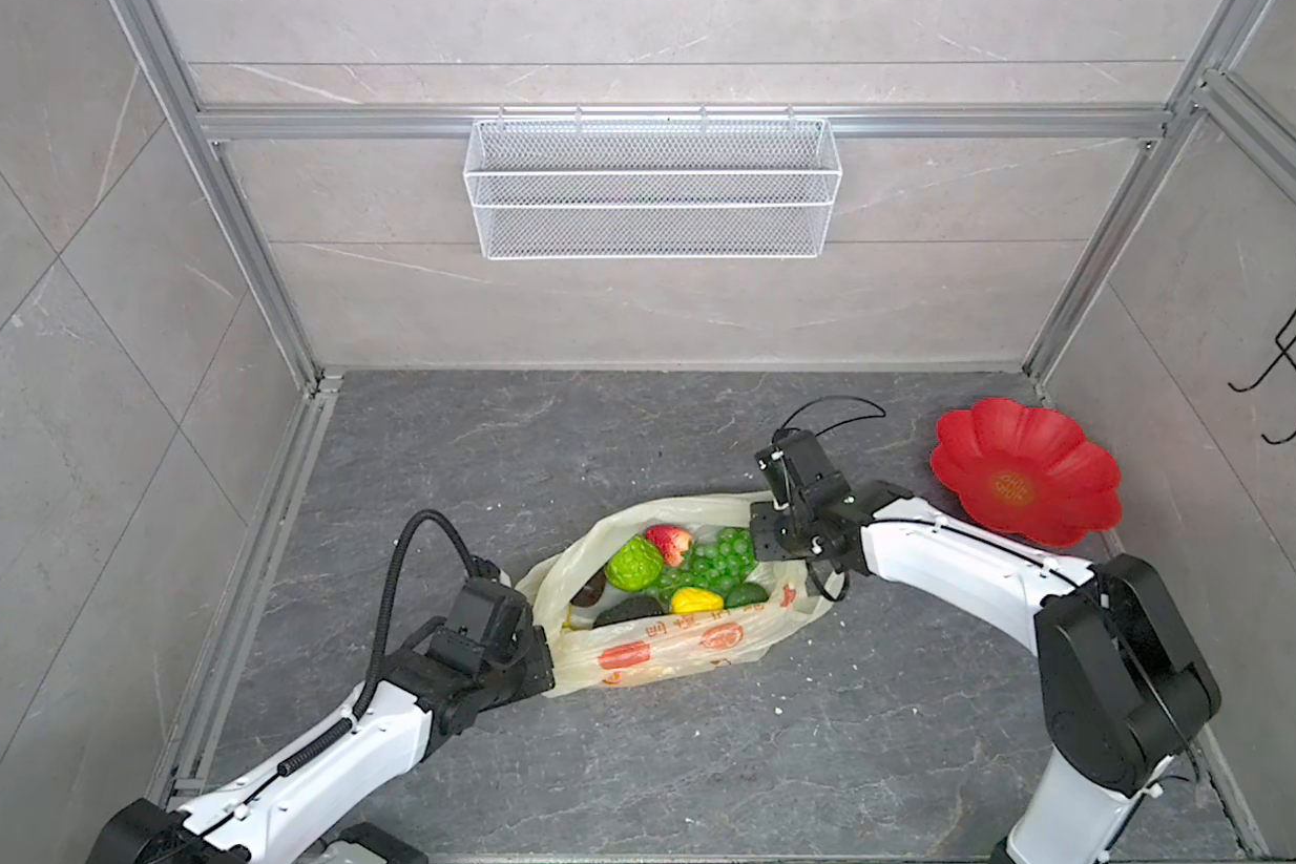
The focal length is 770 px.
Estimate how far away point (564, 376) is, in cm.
122.3
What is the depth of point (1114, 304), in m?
1.09
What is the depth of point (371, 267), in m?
1.11
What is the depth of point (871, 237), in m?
1.08
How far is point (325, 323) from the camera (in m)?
1.20
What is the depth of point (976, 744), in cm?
86.1
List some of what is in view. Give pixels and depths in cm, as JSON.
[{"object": "white wire mesh basket", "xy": [540, 197], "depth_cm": 90.2}]
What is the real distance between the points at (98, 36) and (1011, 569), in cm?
102.6
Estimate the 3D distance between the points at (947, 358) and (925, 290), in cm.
17.0
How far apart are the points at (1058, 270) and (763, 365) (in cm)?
45.1
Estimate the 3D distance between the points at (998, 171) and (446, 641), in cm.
89.7
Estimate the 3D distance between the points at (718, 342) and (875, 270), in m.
0.26
